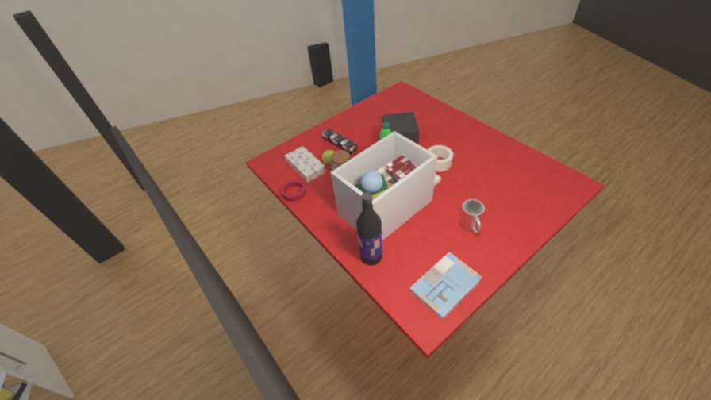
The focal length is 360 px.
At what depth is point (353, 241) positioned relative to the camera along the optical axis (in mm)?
1254

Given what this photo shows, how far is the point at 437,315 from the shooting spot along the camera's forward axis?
1053mm

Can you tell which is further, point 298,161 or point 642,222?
point 642,222

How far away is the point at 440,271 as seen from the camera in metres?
1.128

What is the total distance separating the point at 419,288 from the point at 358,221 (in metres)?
0.283

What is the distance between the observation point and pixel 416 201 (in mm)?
1274

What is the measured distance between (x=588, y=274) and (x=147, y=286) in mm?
2604

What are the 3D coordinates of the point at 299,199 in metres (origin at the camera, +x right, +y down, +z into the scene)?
(-0.220, -0.002, 1.406)

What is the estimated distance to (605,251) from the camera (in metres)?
2.118

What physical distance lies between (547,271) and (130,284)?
2507mm

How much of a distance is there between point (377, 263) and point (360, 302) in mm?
913

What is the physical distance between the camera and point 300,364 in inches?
71.49

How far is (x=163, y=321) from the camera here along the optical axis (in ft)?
6.655

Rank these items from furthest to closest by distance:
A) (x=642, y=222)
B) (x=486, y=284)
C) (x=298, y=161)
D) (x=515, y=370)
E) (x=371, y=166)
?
(x=642, y=222) → (x=515, y=370) → (x=298, y=161) → (x=371, y=166) → (x=486, y=284)

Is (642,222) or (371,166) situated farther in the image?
(642,222)

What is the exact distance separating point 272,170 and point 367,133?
1.532 ft

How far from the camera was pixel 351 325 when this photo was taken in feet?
6.348

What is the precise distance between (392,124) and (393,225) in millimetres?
527

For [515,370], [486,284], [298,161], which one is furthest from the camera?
[515,370]

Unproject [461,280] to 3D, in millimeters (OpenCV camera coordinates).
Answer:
(327, 248, 1101)

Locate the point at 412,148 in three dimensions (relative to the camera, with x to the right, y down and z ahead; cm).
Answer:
(20.0, -18.0, 125.8)

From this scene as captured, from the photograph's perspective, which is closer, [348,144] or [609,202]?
[348,144]

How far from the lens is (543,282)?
2019mm
